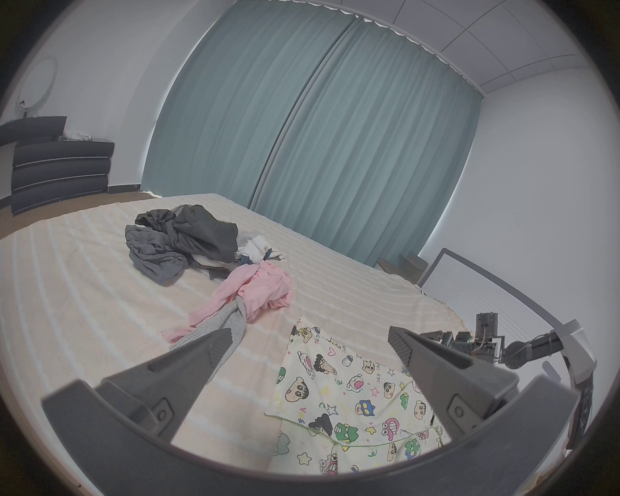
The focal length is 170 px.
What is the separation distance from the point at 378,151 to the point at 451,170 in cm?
85.6

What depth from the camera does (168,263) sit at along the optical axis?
0.350 metres

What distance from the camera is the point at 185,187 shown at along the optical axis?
1.489 metres

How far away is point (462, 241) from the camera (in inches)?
42.37

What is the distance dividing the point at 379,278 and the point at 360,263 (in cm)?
20.6

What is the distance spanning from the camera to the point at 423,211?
1476 millimetres

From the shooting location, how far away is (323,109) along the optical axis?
120.3 cm

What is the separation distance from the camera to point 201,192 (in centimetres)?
149.0

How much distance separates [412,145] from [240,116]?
5.318ft

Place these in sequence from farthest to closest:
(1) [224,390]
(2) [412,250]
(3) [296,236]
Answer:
(2) [412,250], (3) [296,236], (1) [224,390]

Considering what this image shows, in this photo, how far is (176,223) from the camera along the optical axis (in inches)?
15.99

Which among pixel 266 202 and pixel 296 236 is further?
pixel 266 202

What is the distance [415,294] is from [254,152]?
167.6cm

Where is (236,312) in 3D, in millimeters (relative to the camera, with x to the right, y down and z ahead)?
(-160, 141, 337)

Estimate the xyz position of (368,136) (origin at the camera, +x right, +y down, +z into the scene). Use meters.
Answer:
(0.522, -0.979, 1.254)

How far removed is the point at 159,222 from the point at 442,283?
1.711 metres

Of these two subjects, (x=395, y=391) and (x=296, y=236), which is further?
(x=296, y=236)

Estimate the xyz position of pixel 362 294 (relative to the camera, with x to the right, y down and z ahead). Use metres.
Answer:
(0.259, 0.231, 0.785)

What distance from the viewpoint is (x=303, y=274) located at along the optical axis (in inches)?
28.03

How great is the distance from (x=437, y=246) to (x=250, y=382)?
1.749m

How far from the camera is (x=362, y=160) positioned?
1327 mm

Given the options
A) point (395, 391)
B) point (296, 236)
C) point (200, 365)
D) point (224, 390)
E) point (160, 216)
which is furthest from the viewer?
point (296, 236)

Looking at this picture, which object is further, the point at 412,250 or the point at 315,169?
the point at 412,250
